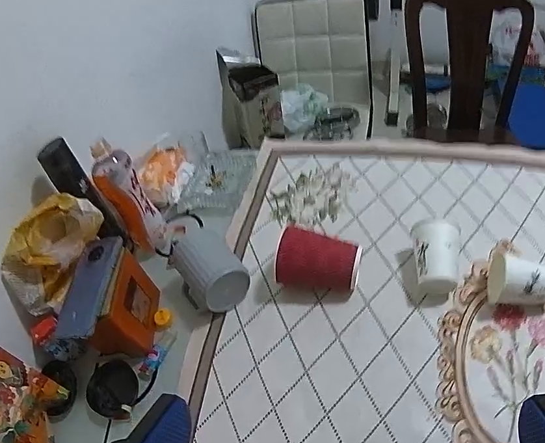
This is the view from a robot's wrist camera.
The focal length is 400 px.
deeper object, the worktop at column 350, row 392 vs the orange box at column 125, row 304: The orange box.
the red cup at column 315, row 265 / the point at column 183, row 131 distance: 0.666 m.
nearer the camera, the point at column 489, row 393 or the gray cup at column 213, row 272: The point at column 489, row 393.
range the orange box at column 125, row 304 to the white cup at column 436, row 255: 0.431 m.
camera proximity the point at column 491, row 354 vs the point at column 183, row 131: The point at column 491, row 354.
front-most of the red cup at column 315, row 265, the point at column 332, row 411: The point at column 332, row 411.
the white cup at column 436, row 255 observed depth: 0.495 m.
